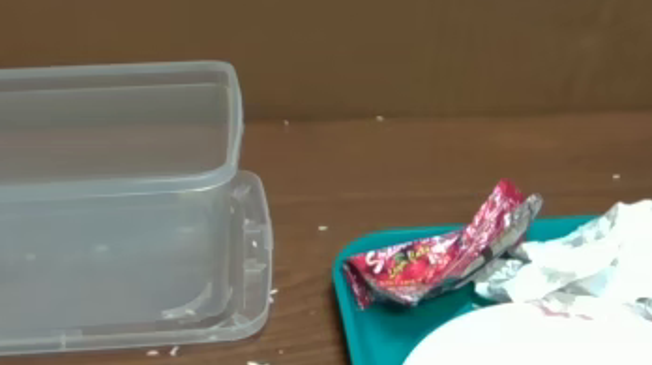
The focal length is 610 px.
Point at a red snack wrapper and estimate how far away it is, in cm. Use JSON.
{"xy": [400, 274], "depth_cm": 36.5}
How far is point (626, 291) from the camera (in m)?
0.342
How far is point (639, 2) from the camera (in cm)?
57.8
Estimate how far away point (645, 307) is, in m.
0.338
